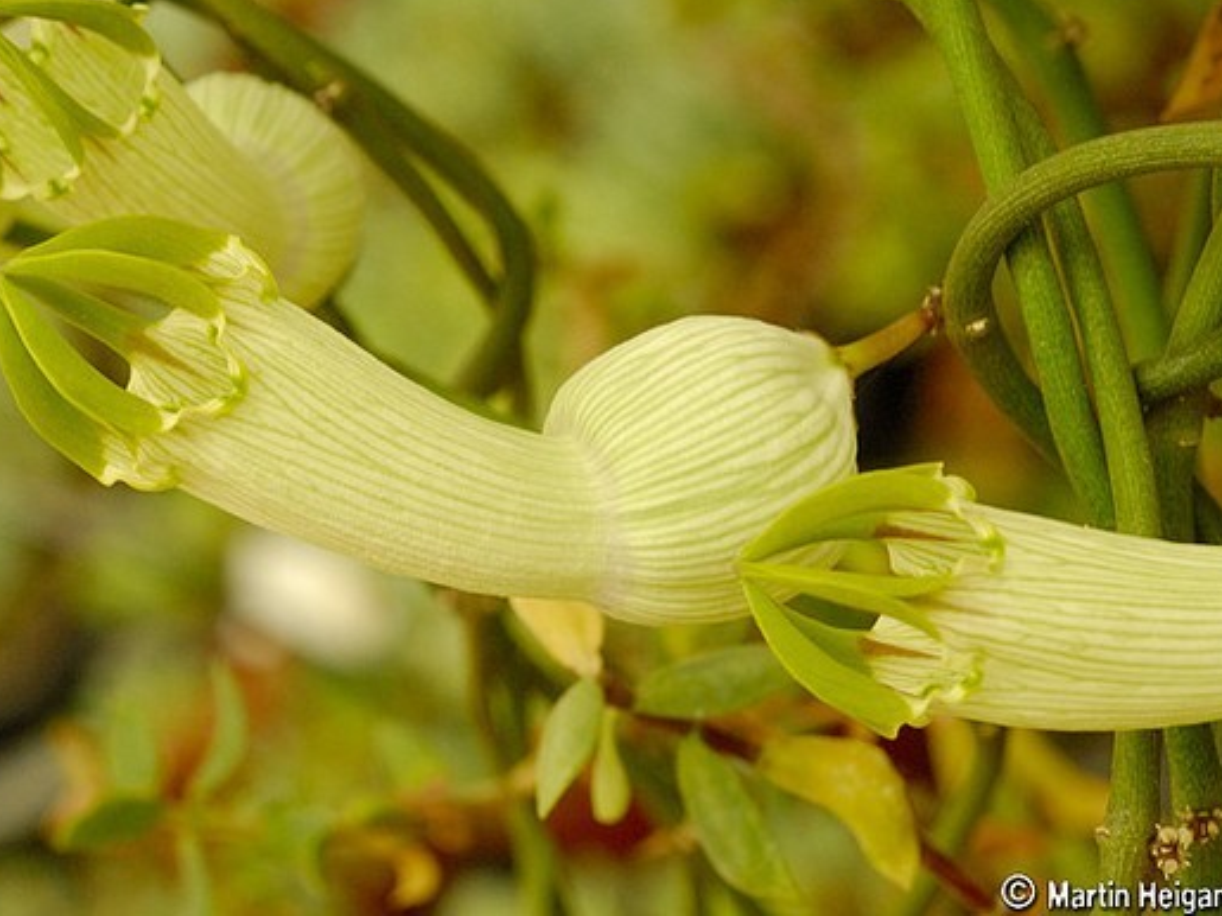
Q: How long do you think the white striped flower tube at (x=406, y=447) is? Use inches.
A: 2.2 inches.
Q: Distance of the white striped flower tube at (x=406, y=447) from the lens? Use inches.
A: 7.2 inches.
